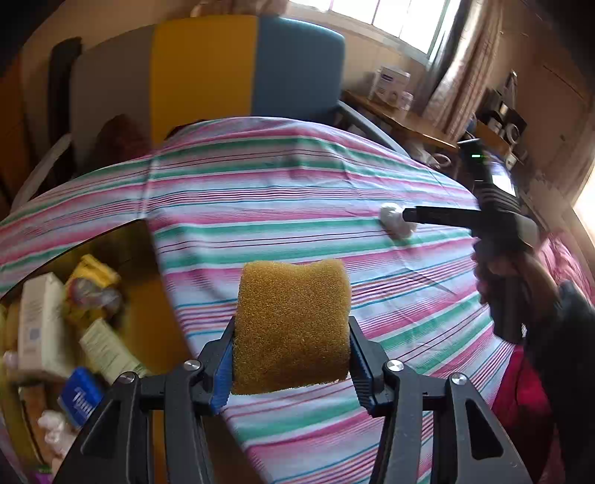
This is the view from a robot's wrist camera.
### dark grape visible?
no

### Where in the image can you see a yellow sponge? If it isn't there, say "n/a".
292,324

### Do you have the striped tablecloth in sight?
yes

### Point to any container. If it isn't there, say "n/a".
141,283

